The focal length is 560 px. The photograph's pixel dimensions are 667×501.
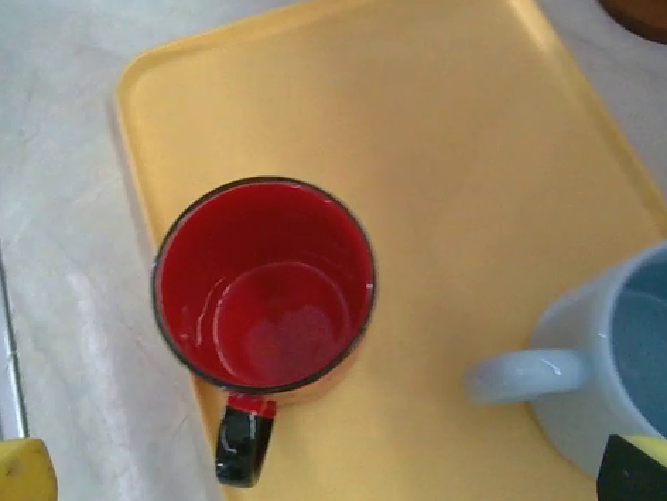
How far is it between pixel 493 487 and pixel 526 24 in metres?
0.279

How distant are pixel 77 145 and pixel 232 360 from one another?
174 mm

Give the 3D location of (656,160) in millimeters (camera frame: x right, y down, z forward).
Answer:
(189, -52, 328)

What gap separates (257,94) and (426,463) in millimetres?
235

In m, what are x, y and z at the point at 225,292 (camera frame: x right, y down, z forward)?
(-0.057, 0.022, 0.289)

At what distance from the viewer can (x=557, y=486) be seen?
10.37 inches

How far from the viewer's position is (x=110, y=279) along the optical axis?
30.9 cm

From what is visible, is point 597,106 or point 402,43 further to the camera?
point 402,43

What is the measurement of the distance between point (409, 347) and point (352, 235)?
91 mm

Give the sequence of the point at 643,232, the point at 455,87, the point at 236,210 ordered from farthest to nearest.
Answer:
the point at 455,87
the point at 643,232
the point at 236,210

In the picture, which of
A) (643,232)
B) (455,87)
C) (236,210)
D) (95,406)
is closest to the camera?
(236,210)

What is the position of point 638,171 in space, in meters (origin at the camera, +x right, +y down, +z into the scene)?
(0.170, -0.044, 0.313)

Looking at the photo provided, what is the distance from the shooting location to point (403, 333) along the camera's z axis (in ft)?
0.959

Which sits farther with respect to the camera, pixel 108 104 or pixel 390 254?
pixel 108 104

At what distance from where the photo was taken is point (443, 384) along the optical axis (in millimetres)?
282

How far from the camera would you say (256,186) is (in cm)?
22.9

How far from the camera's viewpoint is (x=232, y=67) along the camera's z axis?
14.01 inches

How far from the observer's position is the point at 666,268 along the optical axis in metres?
0.241

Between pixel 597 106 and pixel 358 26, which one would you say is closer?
pixel 597 106

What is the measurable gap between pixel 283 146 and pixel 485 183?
0.121 m

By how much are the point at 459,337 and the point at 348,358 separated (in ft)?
0.326

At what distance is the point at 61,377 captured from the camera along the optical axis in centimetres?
29.0

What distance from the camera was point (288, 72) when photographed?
0.354 meters
